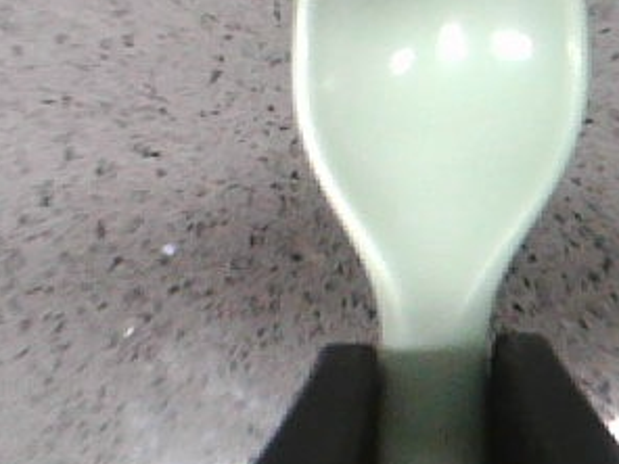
[INFO] camera range to pixel (392, 134): 13.6 cm
[INFO] depth of pixel (1, 293): 23.6 cm
[INFO] d(pixel (354, 312), pixel (599, 76)): 7.5 cm
[INFO] distance camera to pixel (377, 419): 11.1 cm
[INFO] pixel (354, 312) farther than pixel (431, 341) by: 11.1 cm
